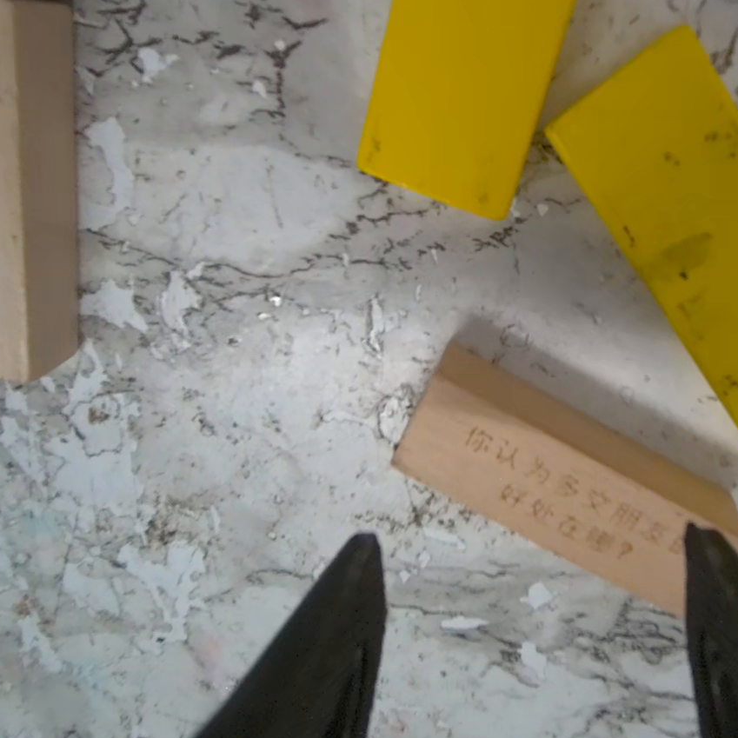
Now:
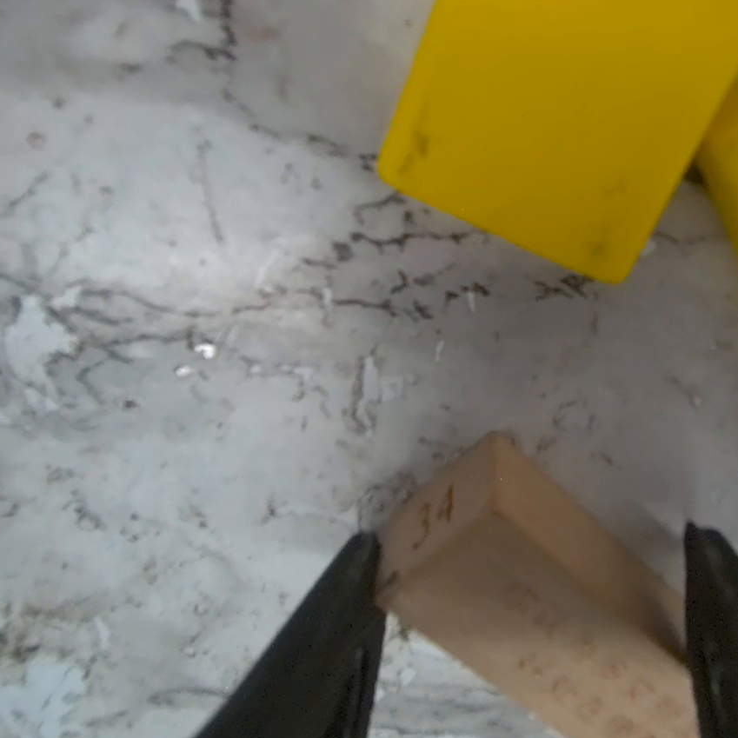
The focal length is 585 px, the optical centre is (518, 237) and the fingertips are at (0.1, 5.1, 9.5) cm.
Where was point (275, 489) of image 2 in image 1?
[322, 401]
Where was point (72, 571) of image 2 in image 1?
[197, 469]
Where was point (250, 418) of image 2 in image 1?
[304, 347]
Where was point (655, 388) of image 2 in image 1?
[567, 311]
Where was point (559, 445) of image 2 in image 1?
[507, 358]
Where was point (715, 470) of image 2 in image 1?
[623, 375]
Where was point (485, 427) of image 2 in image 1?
[451, 341]
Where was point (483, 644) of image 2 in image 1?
[471, 485]
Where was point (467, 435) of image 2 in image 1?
[441, 350]
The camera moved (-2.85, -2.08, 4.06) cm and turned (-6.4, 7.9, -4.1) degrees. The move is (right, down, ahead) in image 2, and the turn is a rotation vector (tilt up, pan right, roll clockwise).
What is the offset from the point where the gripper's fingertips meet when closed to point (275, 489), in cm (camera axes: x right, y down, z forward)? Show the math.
Match in image 1: (322, 401)
Lens distortion: small
Corrected for the turn = (322, 401) rotated by (6.4, -7.9, 4.1) degrees = (224, 322)
Parallax in y = 322 - 489 = -167 px
Pixels from centre = 322 - 237 = 85 px
Depth = (focal length * move down - pixels from centre * move ahead) / parallax = (585 * (-2.08) - 85 * 4.06) / (-167) = (-1216.8 - 345.1) / (-167) = -1561.9 / (-167) = 9.4 cm
Right of the camera ≈ -3.9 cm
Down from the camera ≈ 3.8 cm
From the fingertips = (right, down, depth) - fingertips = (-3.9, 3.8, 9.4) - (0.1, 5.1, 9.5) = (-4.0, -1.3, -0.1) cm
Would closing now pinch that exact spot? maybe
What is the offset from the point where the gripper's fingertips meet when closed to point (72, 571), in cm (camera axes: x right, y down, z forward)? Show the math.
Match in image 1: (197, 469)
Lens distortion: small
Corrected for the turn = (197, 469) rotated by (6.4, -7.9, 4.1) degrees = (83, 386)
Parallax in y = 386 - 571 = -185 px
Pixels from centre = 386 - 237 = 149 px
Depth = (focal length * move down - pixels from centre * move ahead) / parallax = (585 * (-2.08) - 149 * 4.06) / (-185) = (-1216.8 - 604.94) / (-185) = -1821.74 / (-185) = 9.8 cm
Right of the camera ≈ -7.5 cm
Down from the camera ≈ 5.3 cm
From the fingertips = (right, down, depth) - fingertips = (-7.5, 5.3, 9.8) - (0.1, 5.1, 9.5) = (-7.6, 0.2, 0.3) cm
Would closing now pinch that exact spot? no
